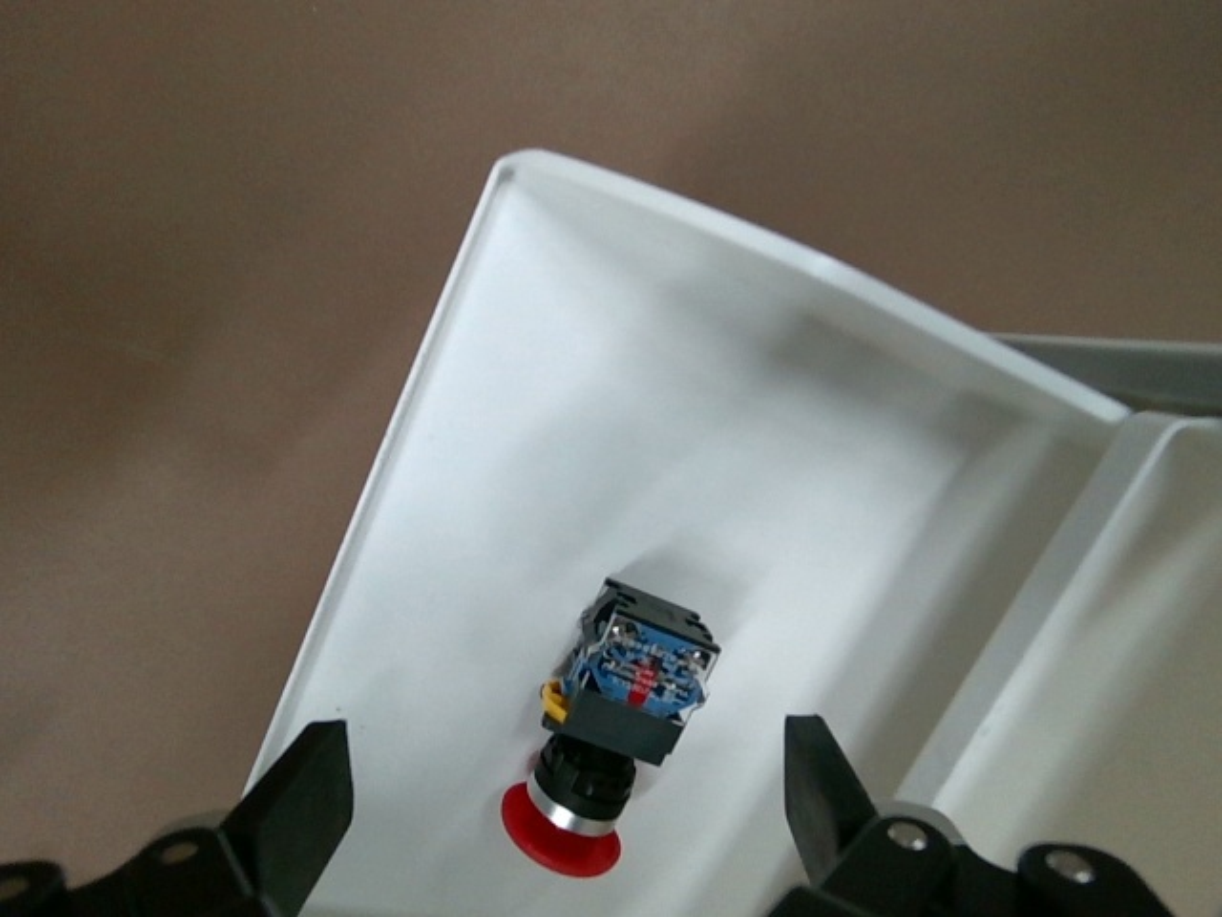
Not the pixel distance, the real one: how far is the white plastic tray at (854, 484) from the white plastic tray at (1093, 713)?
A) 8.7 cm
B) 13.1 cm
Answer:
A
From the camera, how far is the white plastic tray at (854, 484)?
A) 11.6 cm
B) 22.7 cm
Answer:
B
